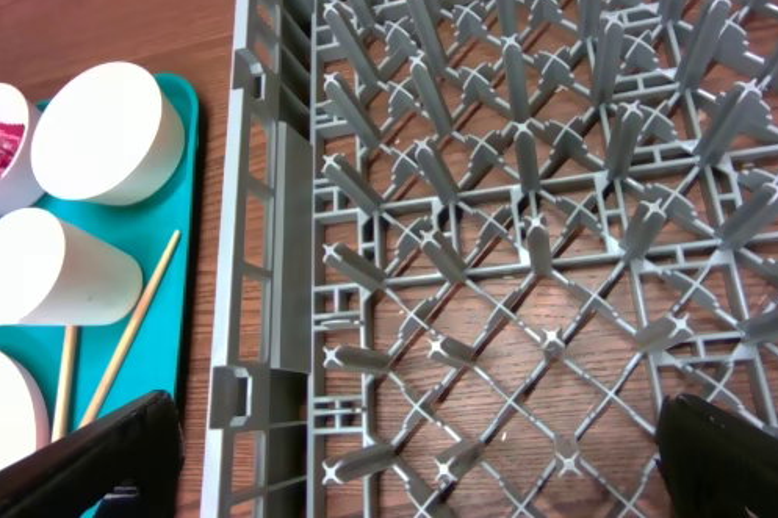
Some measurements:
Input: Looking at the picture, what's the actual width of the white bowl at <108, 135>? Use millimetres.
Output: Approximately 117 millimetres
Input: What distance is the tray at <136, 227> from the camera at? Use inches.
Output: Approximately 16 inches
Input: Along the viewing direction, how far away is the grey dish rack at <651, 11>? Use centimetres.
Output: Approximately 34 centimetres
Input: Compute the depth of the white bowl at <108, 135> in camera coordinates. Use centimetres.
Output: Approximately 39 centimetres
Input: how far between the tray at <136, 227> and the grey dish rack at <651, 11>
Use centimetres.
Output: Approximately 42 centimetres
